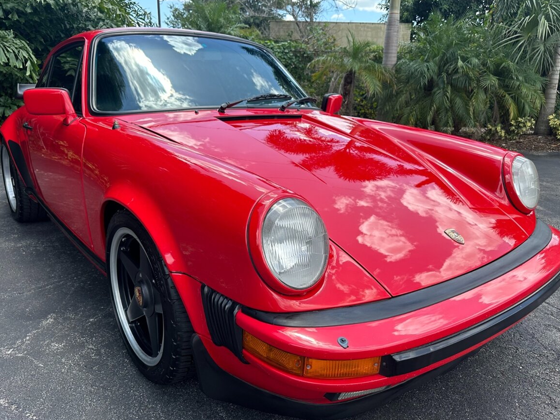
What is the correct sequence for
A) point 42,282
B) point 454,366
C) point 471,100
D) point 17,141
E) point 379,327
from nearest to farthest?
1. point 379,327
2. point 454,366
3. point 42,282
4. point 17,141
5. point 471,100

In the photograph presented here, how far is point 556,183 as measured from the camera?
5399mm

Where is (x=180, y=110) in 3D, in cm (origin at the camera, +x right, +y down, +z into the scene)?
(-50, -51, 223)

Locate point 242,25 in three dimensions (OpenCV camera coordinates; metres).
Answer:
(-1.01, -4.98, 11.87)

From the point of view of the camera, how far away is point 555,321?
7.31 ft

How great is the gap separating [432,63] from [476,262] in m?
6.75

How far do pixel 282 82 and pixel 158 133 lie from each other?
1.14 m

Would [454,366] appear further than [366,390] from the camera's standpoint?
Yes

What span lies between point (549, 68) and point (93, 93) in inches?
338

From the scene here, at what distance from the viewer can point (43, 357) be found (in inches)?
76.0

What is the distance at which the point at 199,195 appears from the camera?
4.54 ft

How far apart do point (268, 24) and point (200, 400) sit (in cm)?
1919

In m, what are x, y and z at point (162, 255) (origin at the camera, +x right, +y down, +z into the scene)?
(-0.40, 0.16, 1.48)

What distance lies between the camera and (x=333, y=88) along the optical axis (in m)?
8.42

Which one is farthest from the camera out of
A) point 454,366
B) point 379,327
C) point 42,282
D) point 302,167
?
point 42,282

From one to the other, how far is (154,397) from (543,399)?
59.7 inches

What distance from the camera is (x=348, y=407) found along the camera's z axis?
1254 millimetres

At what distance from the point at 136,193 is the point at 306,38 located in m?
15.3

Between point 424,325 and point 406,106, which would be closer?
point 424,325

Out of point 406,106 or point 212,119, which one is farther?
point 406,106

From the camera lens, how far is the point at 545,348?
199 cm

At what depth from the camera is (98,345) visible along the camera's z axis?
202 centimetres

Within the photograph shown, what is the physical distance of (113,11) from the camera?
30.1 feet
